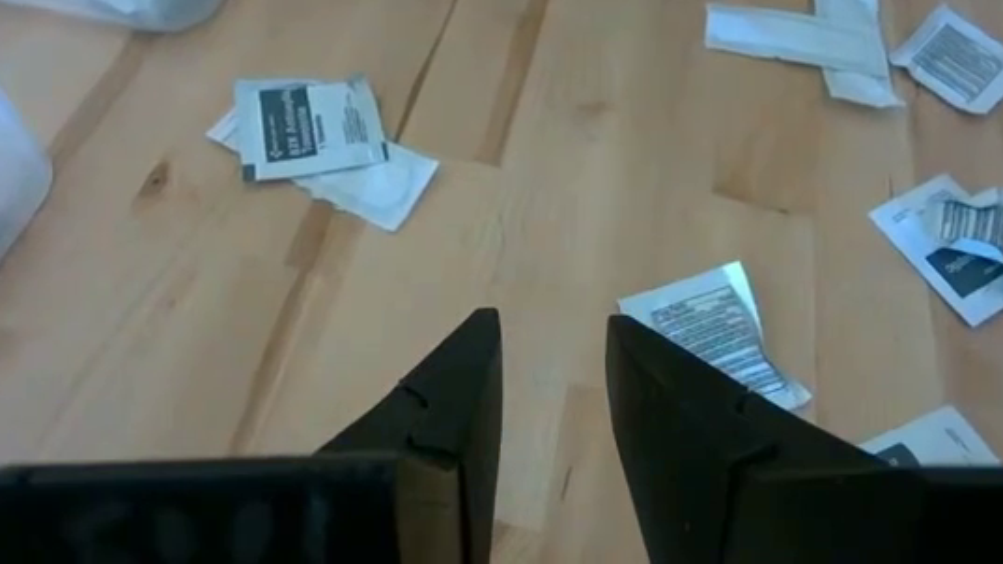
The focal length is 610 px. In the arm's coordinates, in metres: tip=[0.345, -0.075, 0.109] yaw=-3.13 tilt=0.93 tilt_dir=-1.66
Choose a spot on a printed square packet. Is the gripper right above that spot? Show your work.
Printed square packet: at (716, 325)
Spot straight below the gripper: (496, 463)
Error right in the image ≈ 0.079 m
Error up in the image ≈ 0.047 m
Image right, in the arm's axes = (cos(yaw), sin(yaw)) = (cos(-3.13), sin(-3.13)) = (-1.000, -0.012)
Image up, in the arm's axes = (-sin(yaw), cos(yaw)) = (0.012, -1.000)
Move = error right × image right + error up × image up = 0.079 × (-1.000, -0.012) + 0.047 × (0.012, -1.000) = (-0.078, -0.048) m
Goal = tip + move = (0.345, -0.075) + (-0.078, -0.048) = (0.267, -0.123) m
Length of the move = √((-0.078)² + (-0.048)²) = 0.092 m
Lined up (within 0.02 m)? 0.092 ≥ 0.02, so no
